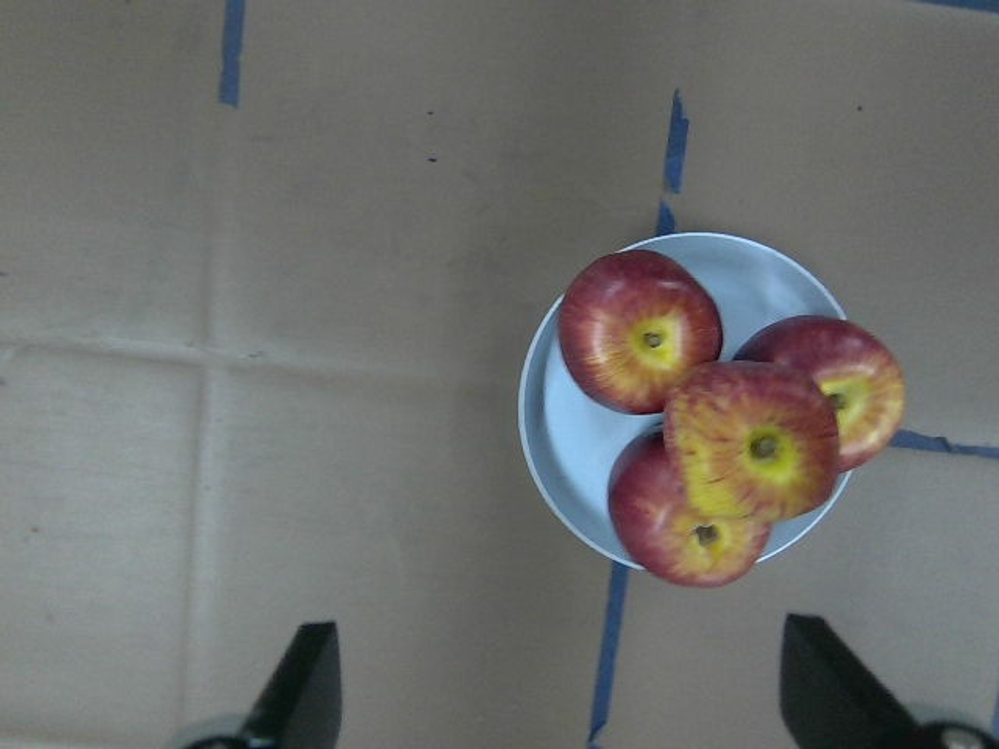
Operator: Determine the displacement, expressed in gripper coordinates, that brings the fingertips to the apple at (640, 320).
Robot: It's 0.048 m right, 0.066 m up and 0.169 m forward in the gripper's frame.
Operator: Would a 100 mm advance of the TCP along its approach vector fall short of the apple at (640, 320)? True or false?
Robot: True.
